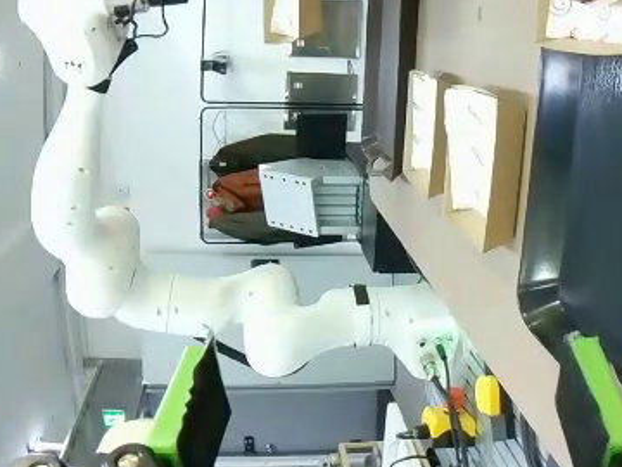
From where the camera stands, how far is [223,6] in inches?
160.01

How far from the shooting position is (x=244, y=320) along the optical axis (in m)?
1.114

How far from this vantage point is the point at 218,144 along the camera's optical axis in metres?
4.378

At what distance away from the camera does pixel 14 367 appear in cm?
339.6

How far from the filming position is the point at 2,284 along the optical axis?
3252mm

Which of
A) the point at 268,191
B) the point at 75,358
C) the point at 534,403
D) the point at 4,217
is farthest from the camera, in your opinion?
the point at 75,358

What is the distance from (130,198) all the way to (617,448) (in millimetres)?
4552

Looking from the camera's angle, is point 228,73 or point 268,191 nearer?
point 268,191

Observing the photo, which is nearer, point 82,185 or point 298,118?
point 82,185

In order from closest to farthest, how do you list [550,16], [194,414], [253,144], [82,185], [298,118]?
[194,414] < [550,16] < [82,185] < [298,118] < [253,144]

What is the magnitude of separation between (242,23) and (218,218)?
53.33 inches

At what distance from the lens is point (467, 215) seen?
637 millimetres

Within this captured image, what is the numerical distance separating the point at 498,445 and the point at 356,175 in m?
1.435

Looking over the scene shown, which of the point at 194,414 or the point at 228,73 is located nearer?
the point at 194,414

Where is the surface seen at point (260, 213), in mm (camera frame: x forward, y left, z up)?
(4302, 352, 134)

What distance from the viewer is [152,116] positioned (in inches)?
167.64

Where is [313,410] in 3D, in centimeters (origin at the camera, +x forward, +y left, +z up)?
(508.4, -0.3, -147.5)

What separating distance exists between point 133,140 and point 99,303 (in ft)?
11.531

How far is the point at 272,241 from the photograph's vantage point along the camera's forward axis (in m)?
4.369

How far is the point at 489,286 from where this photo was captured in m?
0.617

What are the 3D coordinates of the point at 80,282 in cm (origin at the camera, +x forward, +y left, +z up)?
(96.2, 37.1, -8.3)

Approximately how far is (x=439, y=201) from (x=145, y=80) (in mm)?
3762

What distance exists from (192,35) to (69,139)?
3.502 meters
